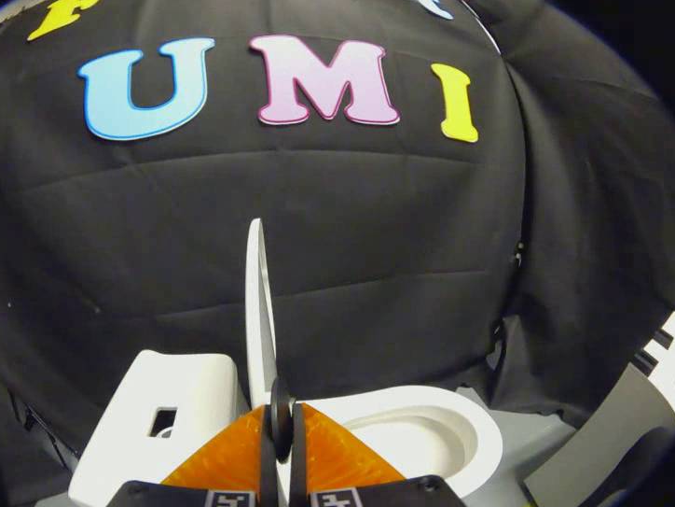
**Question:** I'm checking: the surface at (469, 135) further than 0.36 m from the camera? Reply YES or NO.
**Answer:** YES

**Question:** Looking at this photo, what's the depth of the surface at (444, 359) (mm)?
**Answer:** 1050 mm

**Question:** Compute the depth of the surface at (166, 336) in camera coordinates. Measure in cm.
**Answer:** 63.7 cm

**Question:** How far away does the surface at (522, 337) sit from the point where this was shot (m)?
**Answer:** 1.056 m

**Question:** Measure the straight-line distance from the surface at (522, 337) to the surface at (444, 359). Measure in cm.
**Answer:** 37.4 cm

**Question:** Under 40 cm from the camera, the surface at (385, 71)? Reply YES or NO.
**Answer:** NO

